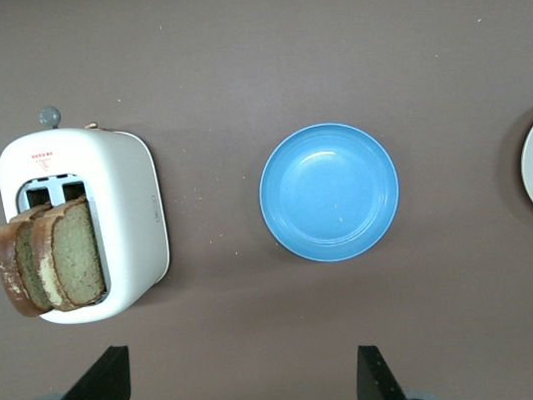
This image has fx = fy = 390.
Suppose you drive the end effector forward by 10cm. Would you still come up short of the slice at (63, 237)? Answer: Yes.
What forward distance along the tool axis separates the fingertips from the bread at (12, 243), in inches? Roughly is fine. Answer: Around 8in forward.
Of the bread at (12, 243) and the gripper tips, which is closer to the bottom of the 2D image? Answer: The gripper tips are nearer the bottom of the 2D image than the bread at (12, 243).
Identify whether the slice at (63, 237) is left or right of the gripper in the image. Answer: Left, no doubt.
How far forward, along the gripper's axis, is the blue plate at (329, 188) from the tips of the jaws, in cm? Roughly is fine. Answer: It's 41cm.
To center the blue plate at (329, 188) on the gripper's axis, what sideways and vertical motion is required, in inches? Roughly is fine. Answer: It's 4in right and 2in up.
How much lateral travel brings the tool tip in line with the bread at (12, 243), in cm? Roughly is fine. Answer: It's 24cm left.
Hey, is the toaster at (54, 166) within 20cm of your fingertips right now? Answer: No.
